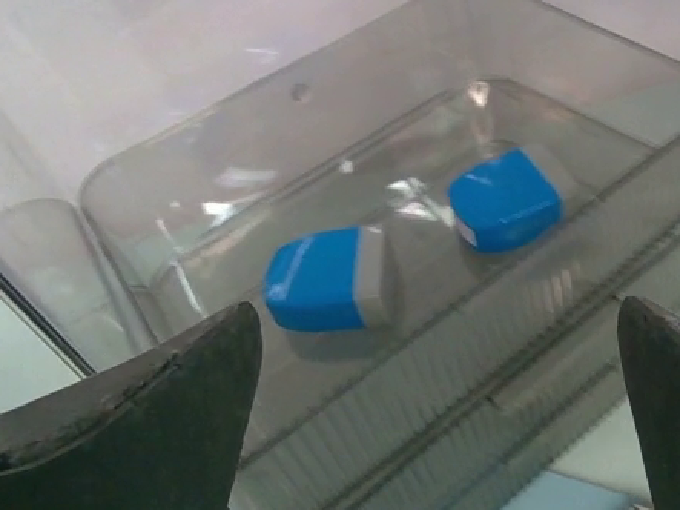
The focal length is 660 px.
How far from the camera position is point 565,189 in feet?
0.903

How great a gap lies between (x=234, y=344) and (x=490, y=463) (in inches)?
6.96

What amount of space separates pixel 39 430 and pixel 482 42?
336 mm

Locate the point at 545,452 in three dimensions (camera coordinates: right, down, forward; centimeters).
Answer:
(9.9, 9.5, 30.8)

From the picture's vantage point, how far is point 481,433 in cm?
25.7

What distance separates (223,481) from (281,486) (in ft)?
0.256

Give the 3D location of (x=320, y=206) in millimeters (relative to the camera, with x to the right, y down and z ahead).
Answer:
(-10, -27, 372)

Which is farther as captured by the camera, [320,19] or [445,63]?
[320,19]

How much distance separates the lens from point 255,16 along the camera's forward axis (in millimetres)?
445

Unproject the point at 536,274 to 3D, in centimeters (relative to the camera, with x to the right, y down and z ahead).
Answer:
(7.0, 0.7, 22.8)

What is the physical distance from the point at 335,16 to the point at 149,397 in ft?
1.293

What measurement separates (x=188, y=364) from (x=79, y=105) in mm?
410

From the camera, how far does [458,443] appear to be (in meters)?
0.250

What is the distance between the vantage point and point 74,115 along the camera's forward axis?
48.2 cm

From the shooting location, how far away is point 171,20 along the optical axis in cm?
44.3

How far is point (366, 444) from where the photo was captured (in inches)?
8.70

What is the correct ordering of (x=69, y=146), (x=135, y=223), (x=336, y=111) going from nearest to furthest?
(x=135, y=223) → (x=336, y=111) → (x=69, y=146)

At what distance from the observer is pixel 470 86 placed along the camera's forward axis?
387 millimetres

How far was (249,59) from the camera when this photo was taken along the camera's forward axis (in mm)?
465

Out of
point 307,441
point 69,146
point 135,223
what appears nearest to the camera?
point 307,441

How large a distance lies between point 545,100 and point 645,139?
7.0cm

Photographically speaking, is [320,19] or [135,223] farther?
[320,19]
